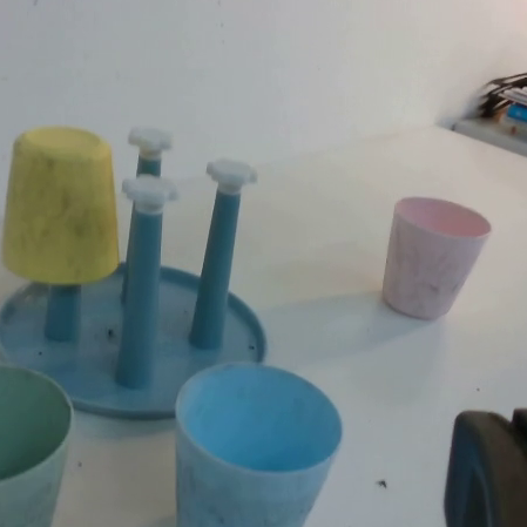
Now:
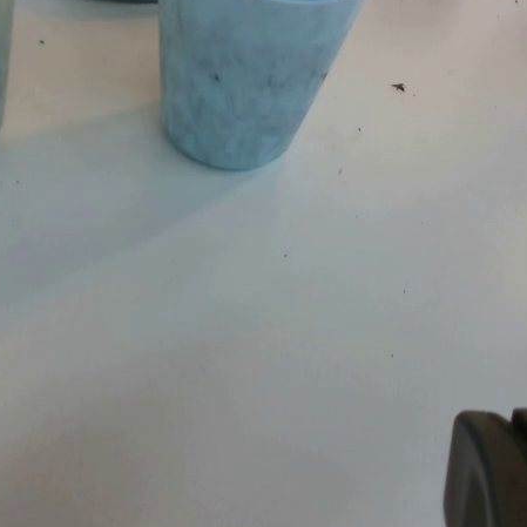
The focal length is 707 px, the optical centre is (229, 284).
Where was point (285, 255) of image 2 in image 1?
out of view
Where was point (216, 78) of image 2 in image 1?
[221, 520]
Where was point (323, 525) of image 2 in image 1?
out of view
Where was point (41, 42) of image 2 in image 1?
[79, 465]
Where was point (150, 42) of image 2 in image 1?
[169, 455]
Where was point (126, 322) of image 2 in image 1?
out of view
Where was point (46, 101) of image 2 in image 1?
[81, 524]
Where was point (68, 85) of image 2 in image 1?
[100, 505]
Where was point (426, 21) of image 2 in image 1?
[401, 413]
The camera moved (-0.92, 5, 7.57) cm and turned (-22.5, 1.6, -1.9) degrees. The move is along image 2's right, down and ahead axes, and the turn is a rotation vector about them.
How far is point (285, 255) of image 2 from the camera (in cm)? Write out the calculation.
Match in image 1: out of view, so can't triangulate
Estimated depth ≈ 27.4 cm
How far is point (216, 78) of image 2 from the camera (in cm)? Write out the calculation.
Match in image 1: (221, 520)
Lens distortion: small
Without the rotation = (221, 520) rotated by (22.5, -1.6, 1.9) degrees = (199, 233)
Shift in y = 233 - 78 = 155 px
Pixels from centre = 233 - 284 = -51 px
Depth = (focal length * move down - pixels from centre * move ahead) / shift = (707 * 5 - (-51) * 7.57) / 155 = (3535 - (-386.07)) / 155 = 3921.07 / 155 = 25.3 cm
